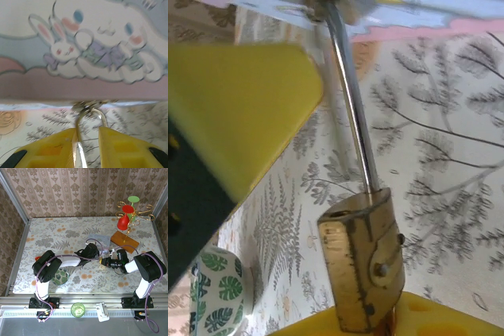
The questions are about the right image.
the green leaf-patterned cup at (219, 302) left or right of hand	left
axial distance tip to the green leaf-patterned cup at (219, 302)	148 millimetres
